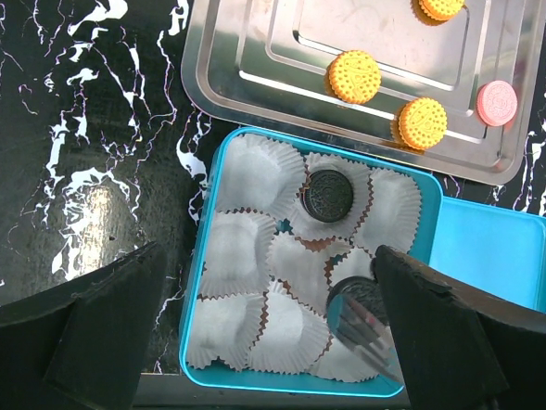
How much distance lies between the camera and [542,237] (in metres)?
0.39

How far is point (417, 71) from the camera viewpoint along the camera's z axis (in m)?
0.35

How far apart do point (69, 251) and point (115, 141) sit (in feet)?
0.30

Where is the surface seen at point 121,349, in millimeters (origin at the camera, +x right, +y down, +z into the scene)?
(-45, 43, 106)

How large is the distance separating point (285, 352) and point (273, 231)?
0.10m

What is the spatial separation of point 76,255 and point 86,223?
2.6 centimetres

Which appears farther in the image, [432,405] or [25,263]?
[25,263]

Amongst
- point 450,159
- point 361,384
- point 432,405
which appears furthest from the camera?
point 450,159

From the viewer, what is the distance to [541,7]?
0.38 meters

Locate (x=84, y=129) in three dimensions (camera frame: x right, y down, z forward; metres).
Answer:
(-0.144, -0.058, 0.277)

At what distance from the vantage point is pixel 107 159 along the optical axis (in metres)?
0.28

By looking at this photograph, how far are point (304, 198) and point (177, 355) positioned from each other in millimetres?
169

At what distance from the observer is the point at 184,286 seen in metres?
0.30

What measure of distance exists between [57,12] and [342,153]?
238 mm

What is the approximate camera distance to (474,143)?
367 millimetres

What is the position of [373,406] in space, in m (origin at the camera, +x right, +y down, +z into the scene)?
(0.099, 0.200, 0.352)

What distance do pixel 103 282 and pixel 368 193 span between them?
245mm

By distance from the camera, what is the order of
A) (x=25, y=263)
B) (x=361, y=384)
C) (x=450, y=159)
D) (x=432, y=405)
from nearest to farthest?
(x=432, y=405) < (x=25, y=263) < (x=361, y=384) < (x=450, y=159)

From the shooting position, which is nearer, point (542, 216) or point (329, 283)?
point (329, 283)

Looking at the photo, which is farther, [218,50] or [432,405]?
[218,50]

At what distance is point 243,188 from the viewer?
30.5 cm

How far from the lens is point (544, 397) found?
0.06 meters

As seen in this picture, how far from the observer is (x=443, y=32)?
35.4cm
